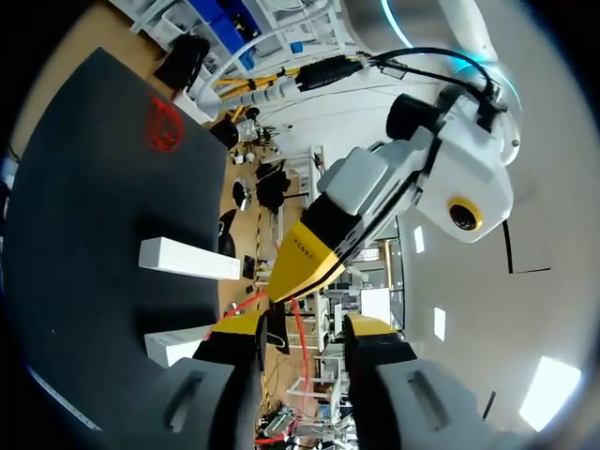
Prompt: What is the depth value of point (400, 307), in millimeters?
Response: 5269 mm

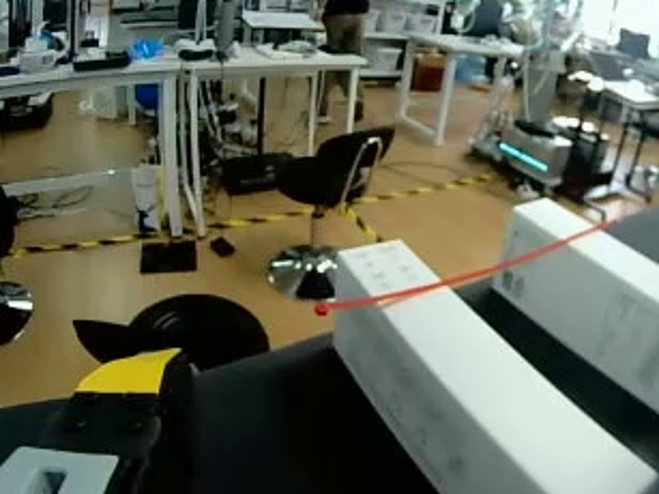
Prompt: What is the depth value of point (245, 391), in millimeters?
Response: 381 mm

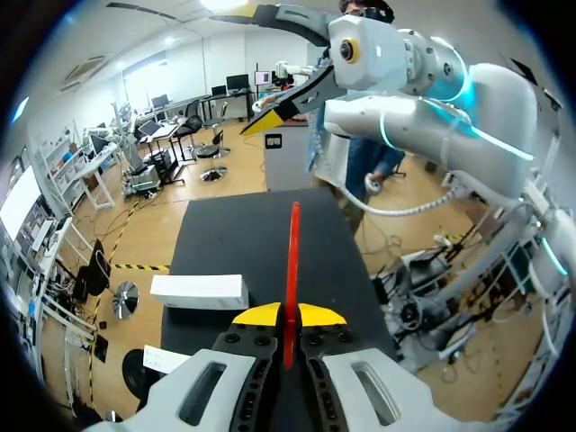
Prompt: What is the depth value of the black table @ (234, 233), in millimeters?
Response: 705 mm

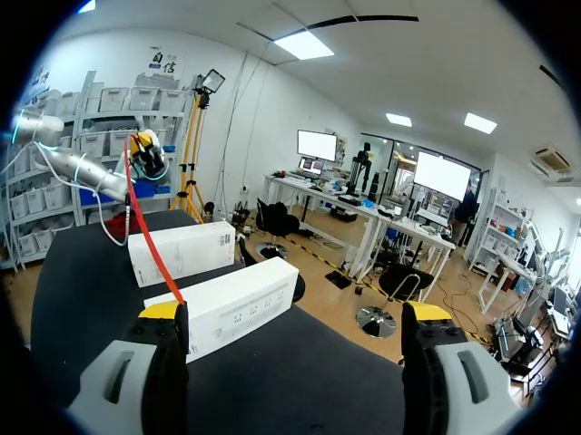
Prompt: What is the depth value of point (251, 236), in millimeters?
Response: 2451 mm

